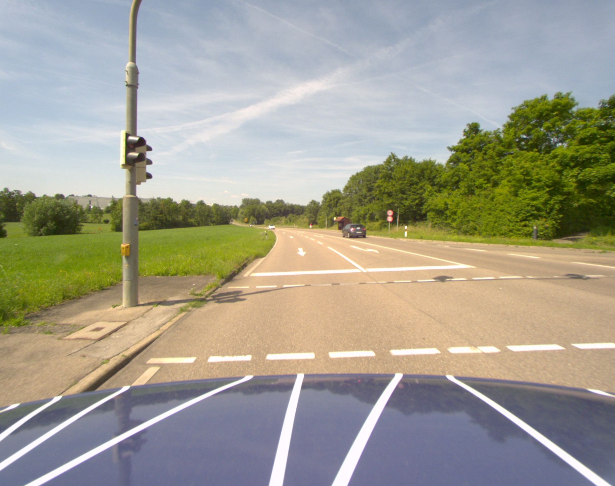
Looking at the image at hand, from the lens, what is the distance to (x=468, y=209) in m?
28.1

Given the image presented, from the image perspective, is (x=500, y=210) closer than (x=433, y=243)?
No

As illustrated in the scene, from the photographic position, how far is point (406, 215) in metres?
40.7

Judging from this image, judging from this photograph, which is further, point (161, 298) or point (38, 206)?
point (38, 206)

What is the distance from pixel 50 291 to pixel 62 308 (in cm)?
126

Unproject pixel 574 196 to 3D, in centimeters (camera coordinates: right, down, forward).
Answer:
(2150, -382, 2378)

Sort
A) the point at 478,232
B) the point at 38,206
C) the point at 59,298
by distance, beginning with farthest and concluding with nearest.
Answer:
the point at 38,206, the point at 478,232, the point at 59,298

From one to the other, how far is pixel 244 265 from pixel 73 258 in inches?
442

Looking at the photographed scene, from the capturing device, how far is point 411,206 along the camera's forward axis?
38005 mm

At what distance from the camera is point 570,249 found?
50.6ft

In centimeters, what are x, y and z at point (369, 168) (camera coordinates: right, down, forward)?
(1402, -1706, 6574)

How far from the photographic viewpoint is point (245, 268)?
1128 cm

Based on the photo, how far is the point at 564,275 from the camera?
848cm

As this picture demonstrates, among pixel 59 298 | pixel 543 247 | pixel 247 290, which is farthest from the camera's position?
pixel 543 247

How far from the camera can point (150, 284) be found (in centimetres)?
775

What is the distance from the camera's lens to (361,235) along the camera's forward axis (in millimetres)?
27651

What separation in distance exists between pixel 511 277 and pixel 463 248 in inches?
376

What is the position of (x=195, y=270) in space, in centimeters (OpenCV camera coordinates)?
(-345, 84, 890)

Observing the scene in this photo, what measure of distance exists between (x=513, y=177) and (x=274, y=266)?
21962 millimetres

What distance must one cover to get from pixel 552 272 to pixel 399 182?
3286 centimetres

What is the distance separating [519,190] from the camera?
2342cm

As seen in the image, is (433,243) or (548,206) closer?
(433,243)

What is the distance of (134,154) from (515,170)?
91.9ft
